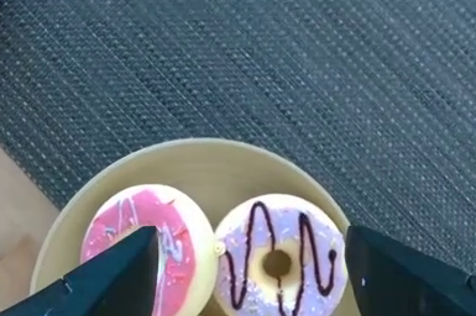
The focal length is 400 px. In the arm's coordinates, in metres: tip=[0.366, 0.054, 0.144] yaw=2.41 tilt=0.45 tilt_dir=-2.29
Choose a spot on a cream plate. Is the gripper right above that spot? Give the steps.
Cream plate: at (199, 162)
Spot straight below the gripper: (243, 233)
Error right in the picture: about -0.025 m
Error up in the picture: about 0.043 m
Picture right, in the arm's axes = (cos(yaw), sin(yaw)) = (cos(2.41), sin(2.41)) = (-0.744, 0.668)
Picture up, in the arm's axes = (-sin(yaw), cos(yaw)) = (-0.668, -0.744)
Move = error right * picture right + error up * picture up = -0.025 * (-0.744, 0.668) + 0.043 * (-0.668, -0.744) = (-0.010, -0.049) m
Goal = tip + move = (0.366, 0.054) + (-0.010, -0.049) = (0.356, 0.005) m
Distance to move = sqrt((-0.010)^2 + (-0.049)^2) = 0.050 m
Lined up (within 0.02 m)? 0.050 >= 0.02, so no
